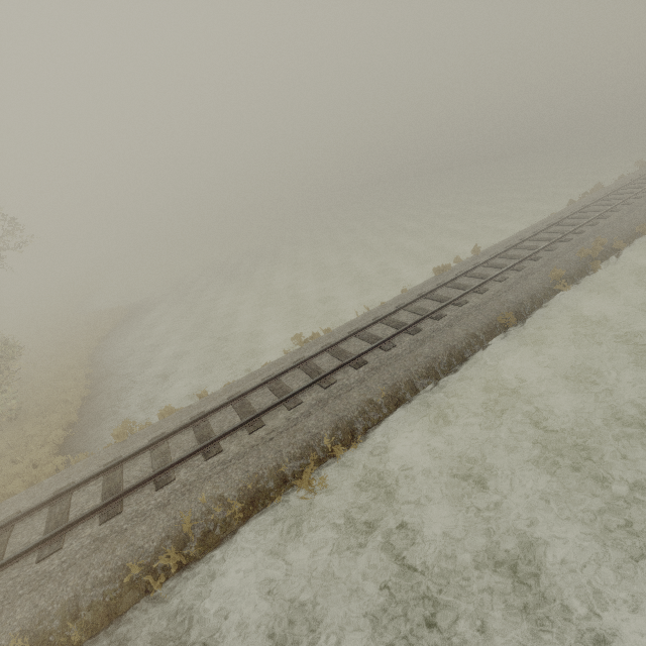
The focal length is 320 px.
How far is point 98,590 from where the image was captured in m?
7.12

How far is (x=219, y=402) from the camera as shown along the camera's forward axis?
11922mm

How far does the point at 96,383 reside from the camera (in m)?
17.9

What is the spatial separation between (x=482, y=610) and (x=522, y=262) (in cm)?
1475

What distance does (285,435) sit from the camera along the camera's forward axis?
9.73m

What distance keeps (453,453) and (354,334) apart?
6127mm

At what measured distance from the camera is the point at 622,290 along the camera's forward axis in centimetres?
1412

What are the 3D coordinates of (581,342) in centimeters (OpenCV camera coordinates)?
(945, 72, 1179)

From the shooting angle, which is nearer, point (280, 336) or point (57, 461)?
point (57, 461)

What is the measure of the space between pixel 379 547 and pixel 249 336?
13814mm

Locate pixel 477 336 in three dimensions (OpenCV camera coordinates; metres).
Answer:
(5.83, 0.51, 12.16)

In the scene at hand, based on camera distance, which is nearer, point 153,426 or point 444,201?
point 153,426

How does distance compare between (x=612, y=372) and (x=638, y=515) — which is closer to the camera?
(x=638, y=515)

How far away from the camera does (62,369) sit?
19203 millimetres

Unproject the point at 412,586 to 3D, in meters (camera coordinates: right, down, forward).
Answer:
(1.77, 5.24, 6.42)

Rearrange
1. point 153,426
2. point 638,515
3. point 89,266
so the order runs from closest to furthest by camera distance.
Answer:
point 638,515 < point 153,426 < point 89,266

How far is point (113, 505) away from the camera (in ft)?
28.6

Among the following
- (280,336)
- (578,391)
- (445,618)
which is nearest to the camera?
(445,618)
